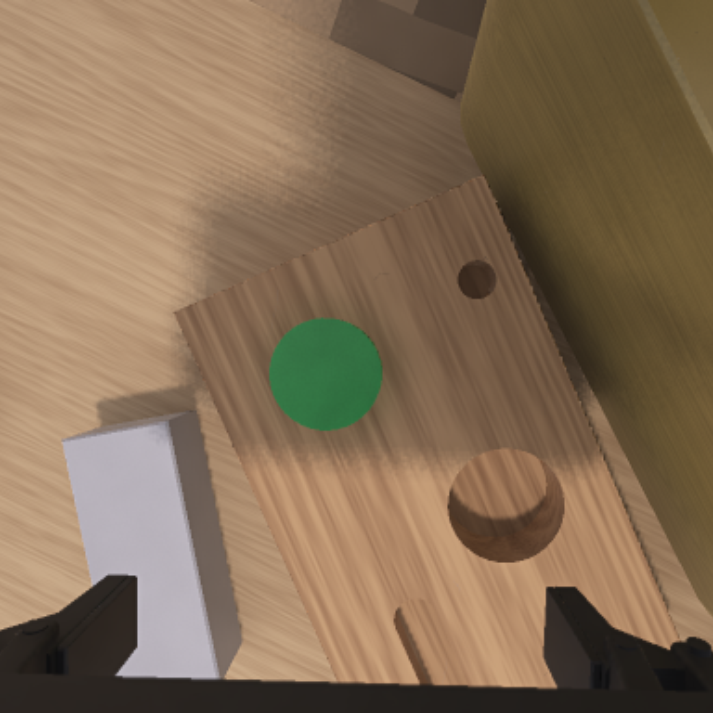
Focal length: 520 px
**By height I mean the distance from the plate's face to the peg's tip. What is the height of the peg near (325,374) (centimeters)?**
0.9cm.

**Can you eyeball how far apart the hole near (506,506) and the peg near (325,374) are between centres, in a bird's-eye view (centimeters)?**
8.8cm.

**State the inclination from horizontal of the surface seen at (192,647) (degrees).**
0 degrees.

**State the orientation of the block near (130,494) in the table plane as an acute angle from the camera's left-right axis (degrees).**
79 degrees.

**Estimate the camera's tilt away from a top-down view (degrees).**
6 degrees.

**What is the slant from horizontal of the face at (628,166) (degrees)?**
90 degrees.

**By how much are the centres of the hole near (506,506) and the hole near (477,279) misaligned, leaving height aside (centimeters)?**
9.0cm.

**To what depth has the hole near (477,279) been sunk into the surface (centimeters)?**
1.4cm.

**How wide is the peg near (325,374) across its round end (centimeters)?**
4.3cm.

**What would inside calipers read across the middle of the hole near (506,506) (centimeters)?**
4.6cm.

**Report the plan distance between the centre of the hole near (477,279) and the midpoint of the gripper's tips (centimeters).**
10.5cm.

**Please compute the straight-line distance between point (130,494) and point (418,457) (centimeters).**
12.2cm.

